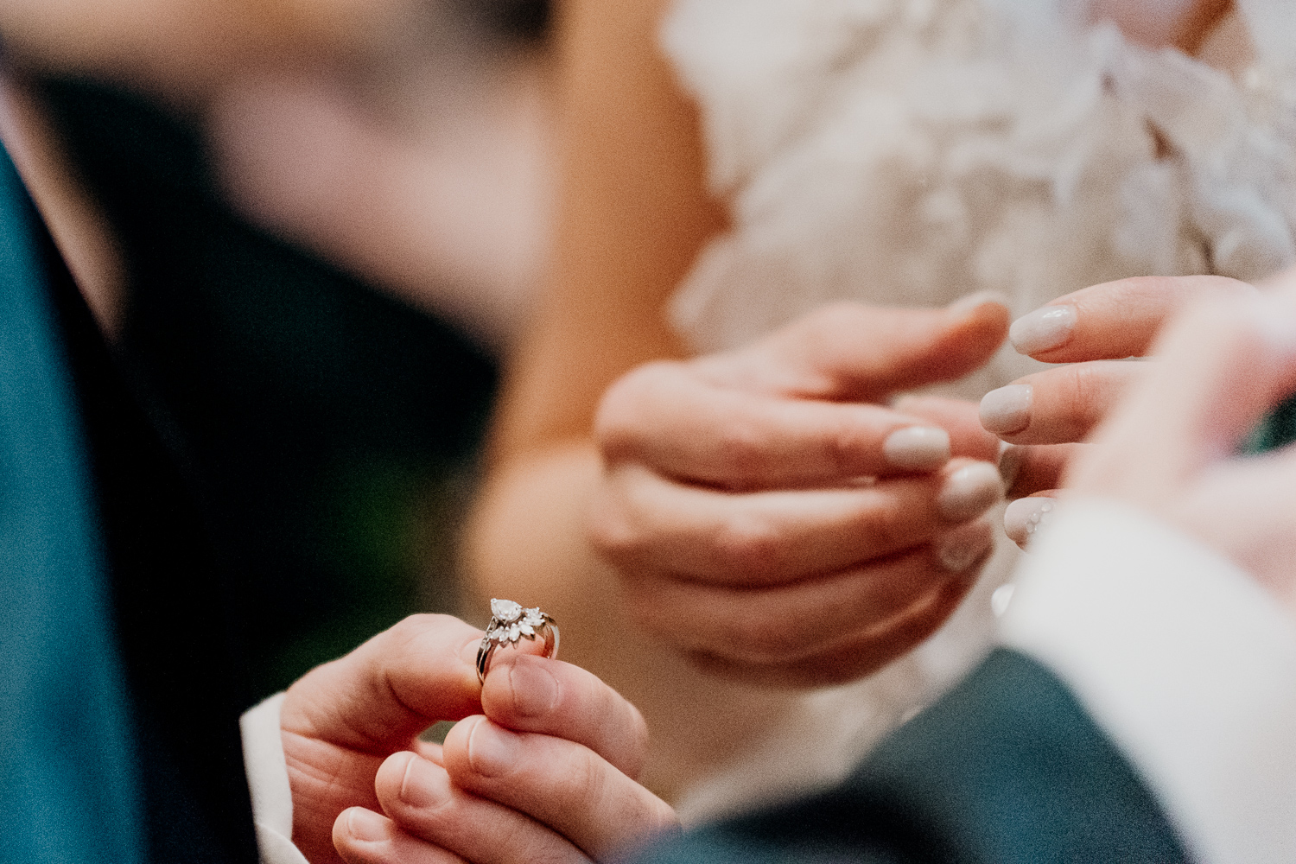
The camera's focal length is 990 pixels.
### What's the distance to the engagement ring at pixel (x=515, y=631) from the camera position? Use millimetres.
234 millimetres

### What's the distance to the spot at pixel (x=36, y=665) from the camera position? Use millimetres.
234 millimetres

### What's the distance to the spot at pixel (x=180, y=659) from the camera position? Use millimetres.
257 millimetres

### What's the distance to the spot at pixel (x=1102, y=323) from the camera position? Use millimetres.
246 millimetres

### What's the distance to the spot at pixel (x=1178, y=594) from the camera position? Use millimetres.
174 millimetres

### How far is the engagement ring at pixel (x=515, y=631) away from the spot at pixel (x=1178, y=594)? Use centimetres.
13.9 centimetres

